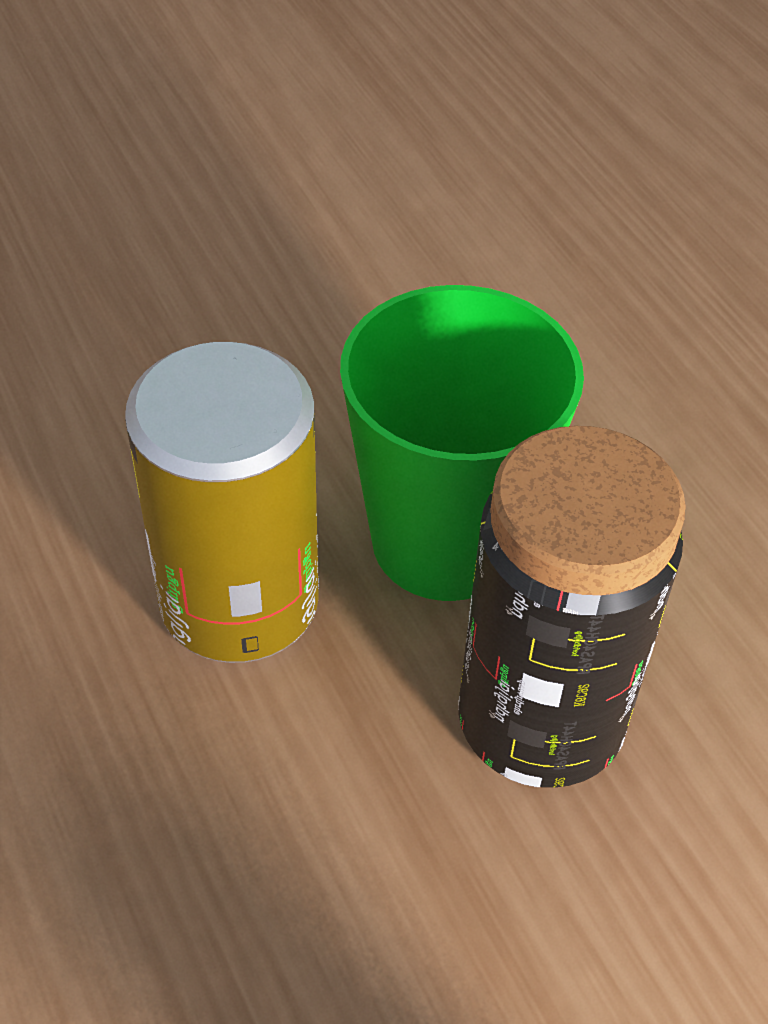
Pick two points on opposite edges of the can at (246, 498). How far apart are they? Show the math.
Physical size ≈ 6.4 cm
Edge pixels: (143, 517), (315, 486)
Size in the image = √((315 − 143)² + (517 − 486)²) = 175 px
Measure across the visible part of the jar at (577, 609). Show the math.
Physical size ≈ 6.4 cm
Edge pixels: (474, 577), (656, 634)
Size in the image = √((656 − 474)² + (634 − 577)²) = 191 px
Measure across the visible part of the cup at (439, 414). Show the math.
Physical size ≈ 11.2 cm
Edge pixels: (371, 534), (508, 294)
Size in the image = √((508 − 371)² + (534 − 294)²) = 276 px
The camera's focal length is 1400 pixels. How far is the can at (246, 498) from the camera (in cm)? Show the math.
Distance from the camera = focal length × physical size ÷ size in the image = 1400 × 6.4 ÷ 175 = 51.2 cm
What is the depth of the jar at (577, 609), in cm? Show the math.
Distance from the camera = focal length × physical size ÷ size in the image = 1400 × 6.4 ÷ 191 = 46.9 cm
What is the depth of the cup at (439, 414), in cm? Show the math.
Distance from the camera = focal length × physical size ÷ size in the image = 1400 × 11.2 ÷ 276 = 56.8 cm
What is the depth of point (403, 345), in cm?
56.2
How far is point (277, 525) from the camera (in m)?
0.503
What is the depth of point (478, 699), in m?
0.510
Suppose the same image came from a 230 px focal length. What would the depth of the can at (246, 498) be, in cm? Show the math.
Distance from the camera = focal length × physical size ÷ size in the image = 230 × 6.4 ÷ 175 = 8.4 cm
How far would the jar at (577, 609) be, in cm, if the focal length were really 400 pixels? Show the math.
Distance from the camera = focal length × physical size ÷ size in the image = 400 × 6.4 ÷ 191 = 13.4 cm
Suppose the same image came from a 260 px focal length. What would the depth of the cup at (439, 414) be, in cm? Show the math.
Distance from the camera = focal length × physical size ÷ size in the image = 260 × 11.2 ÷ 276 = 10.6 cm
